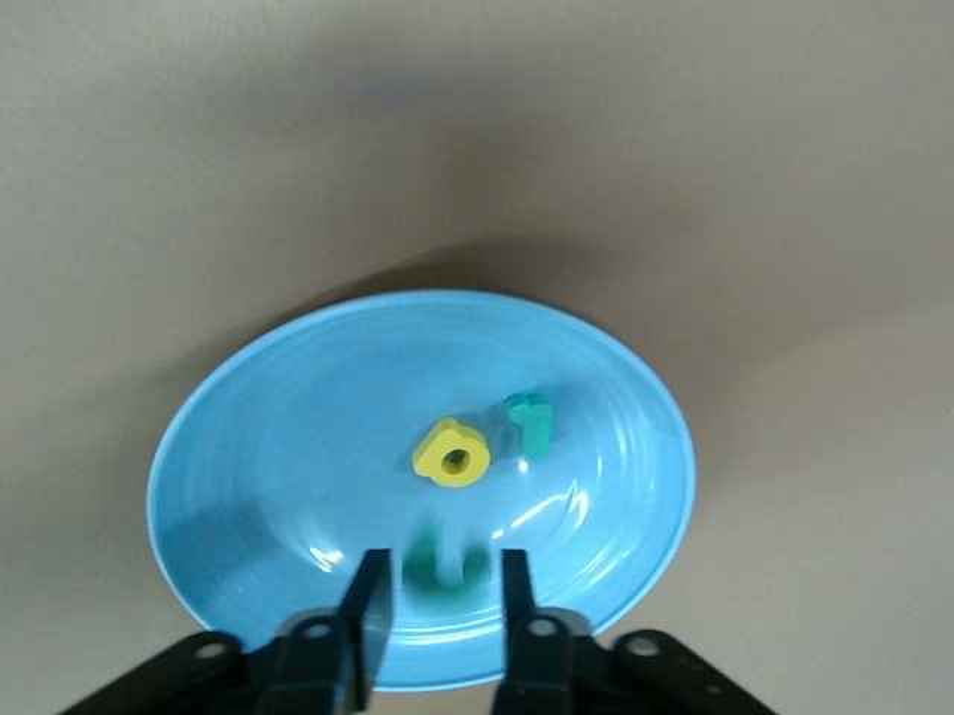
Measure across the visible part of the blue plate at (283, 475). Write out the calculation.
Real size ≈ 18.9 cm
Edges: (148, 490), (692, 490)
Apparent size = 692 - 148 = 544 px
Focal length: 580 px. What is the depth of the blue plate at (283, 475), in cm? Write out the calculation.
Depth = focal length · real size / apparent size = 580 · 18.9 / 544 = 20.2 cm
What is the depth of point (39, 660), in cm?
25.1
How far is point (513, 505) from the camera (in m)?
0.237
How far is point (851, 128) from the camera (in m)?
0.184
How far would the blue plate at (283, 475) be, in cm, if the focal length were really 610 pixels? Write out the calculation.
Depth = focal length · real size / apparent size = 610 · 18.9 / 544 = 21.2 cm
